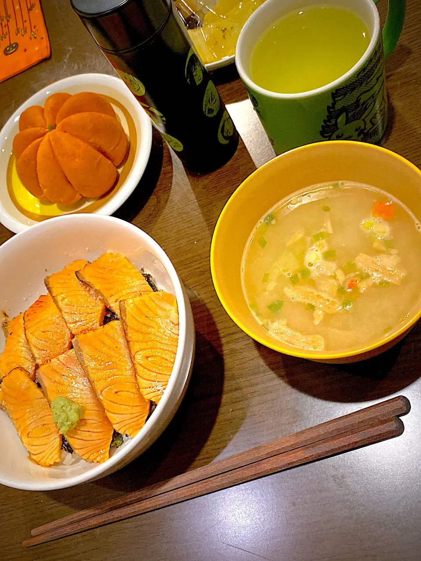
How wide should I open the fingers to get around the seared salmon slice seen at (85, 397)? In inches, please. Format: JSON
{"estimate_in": 1.0}

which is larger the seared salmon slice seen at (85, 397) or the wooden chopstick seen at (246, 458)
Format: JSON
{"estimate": "wooden chopstick"}

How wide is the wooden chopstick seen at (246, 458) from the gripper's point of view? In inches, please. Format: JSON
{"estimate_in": 0.3}

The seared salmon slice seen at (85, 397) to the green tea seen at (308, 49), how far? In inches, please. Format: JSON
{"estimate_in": 9.5}

